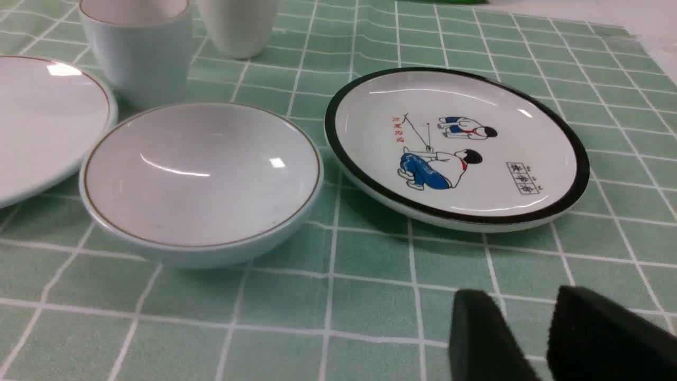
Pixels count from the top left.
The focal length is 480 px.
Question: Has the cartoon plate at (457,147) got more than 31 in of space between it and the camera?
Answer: No.

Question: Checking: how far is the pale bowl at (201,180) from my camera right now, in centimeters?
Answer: Roughly 30.9 cm.

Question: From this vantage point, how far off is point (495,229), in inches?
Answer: Roughly 12.4 in.

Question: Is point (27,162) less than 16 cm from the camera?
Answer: No.

